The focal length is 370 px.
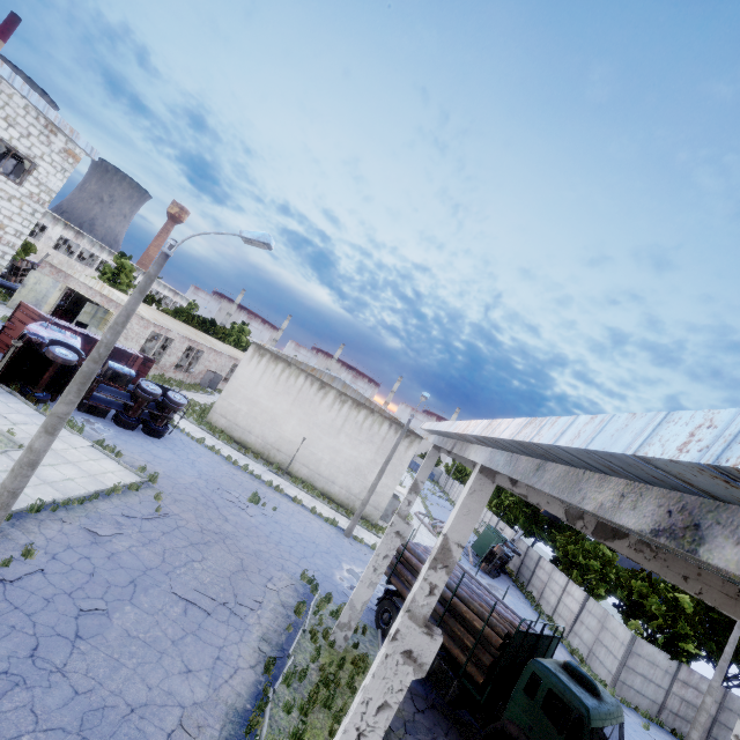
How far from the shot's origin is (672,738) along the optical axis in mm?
21203

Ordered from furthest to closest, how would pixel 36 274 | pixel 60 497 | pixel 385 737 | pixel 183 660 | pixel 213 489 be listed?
pixel 36 274, pixel 213 489, pixel 60 497, pixel 385 737, pixel 183 660

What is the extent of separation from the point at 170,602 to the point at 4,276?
2067 inches

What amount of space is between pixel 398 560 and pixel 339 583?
3634 millimetres

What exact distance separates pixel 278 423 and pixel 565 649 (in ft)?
87.3

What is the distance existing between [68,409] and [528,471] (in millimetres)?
10853

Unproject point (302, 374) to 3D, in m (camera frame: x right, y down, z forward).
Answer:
(-5.66, 0.34, 30.97)

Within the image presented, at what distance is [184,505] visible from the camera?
16328mm

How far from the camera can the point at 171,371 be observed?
40156 millimetres

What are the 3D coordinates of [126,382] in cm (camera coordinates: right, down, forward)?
(-1342, 67, 2041)

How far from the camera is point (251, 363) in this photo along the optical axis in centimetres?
3131

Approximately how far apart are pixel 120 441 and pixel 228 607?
38.7 ft

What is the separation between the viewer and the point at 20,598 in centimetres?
841

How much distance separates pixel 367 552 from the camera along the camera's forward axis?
908 inches

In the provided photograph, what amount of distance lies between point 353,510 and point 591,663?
18900 millimetres

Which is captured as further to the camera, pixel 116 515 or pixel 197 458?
pixel 197 458

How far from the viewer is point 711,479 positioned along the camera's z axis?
1532 millimetres

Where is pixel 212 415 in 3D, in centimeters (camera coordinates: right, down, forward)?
(-1315, 381, 3083)

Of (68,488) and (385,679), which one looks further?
(68,488)

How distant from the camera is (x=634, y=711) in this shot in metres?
21.9

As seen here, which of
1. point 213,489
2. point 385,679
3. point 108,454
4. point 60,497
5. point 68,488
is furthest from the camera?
point 213,489

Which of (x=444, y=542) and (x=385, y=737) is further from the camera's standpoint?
(x=385, y=737)

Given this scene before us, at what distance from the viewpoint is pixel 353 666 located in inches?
485
